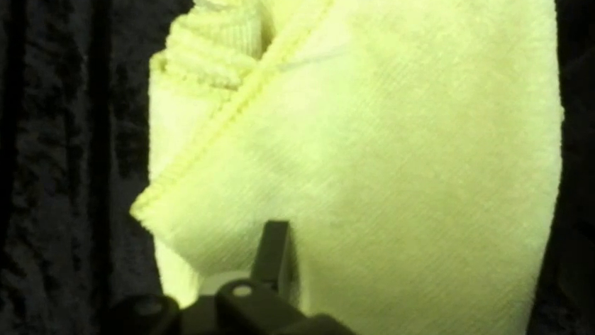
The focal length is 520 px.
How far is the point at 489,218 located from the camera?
0.149 metres

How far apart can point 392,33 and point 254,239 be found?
2.86 inches

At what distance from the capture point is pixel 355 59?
0.149 m

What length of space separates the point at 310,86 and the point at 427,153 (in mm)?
39

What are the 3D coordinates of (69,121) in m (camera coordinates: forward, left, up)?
(0.207, 0.088, 0.018)

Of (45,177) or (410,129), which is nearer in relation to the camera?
(410,129)

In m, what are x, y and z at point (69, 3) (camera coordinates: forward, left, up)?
(0.198, 0.084, 0.061)

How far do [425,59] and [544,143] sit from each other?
0.042 metres

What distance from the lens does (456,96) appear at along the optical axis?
14.9 cm

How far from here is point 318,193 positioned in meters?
0.153

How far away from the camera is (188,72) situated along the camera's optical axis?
15.5cm

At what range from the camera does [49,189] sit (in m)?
0.214

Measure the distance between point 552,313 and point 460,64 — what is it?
107mm

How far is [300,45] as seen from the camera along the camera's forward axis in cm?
14.9

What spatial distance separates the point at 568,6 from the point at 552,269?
0.094 metres

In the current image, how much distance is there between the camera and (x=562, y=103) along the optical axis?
17.6 cm

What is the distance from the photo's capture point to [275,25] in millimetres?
163

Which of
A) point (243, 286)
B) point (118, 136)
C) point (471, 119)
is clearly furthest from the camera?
point (118, 136)

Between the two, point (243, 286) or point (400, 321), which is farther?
point (400, 321)

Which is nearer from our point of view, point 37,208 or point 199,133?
point 199,133

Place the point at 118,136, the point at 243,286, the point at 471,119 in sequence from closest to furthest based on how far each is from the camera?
the point at 243,286 < the point at 471,119 < the point at 118,136

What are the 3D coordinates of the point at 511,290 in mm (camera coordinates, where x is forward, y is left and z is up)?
(149, -63, -36)

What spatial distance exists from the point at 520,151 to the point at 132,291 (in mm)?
160
